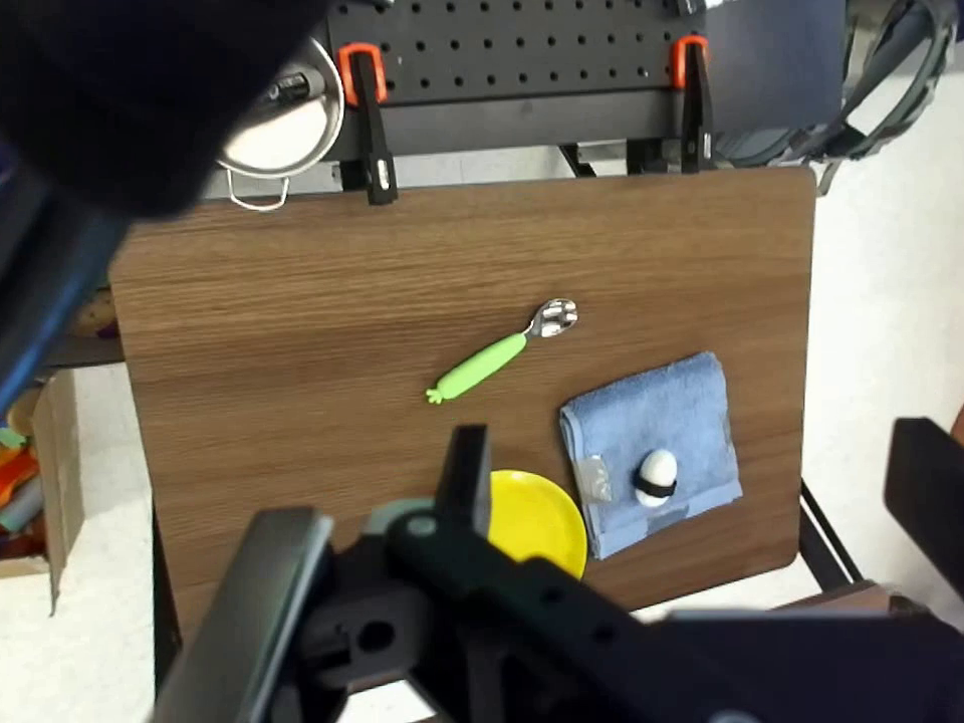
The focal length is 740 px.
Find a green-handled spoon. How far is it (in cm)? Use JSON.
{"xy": [557, 314], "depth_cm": 64.4}
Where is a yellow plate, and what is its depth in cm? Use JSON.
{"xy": [535, 525], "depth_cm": 69.8}
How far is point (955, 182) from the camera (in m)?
1.706
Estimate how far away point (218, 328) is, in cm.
55.6
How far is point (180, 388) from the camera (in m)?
0.556
